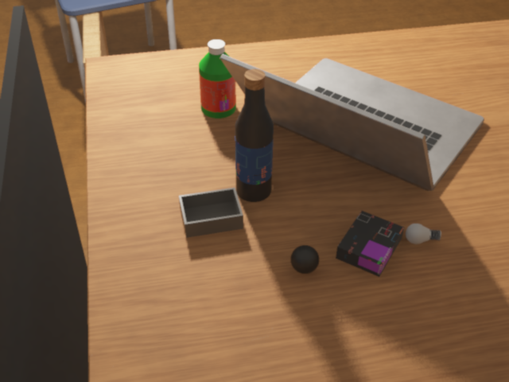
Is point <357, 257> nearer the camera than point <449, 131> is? Yes
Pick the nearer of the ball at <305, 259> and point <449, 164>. ball at <305, 259>
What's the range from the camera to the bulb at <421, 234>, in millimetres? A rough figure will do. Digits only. 1054
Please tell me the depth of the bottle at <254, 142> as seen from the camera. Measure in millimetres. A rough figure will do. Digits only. 1051
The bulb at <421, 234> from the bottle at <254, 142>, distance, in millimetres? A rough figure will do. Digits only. 294
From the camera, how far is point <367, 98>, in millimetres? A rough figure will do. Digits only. 1335
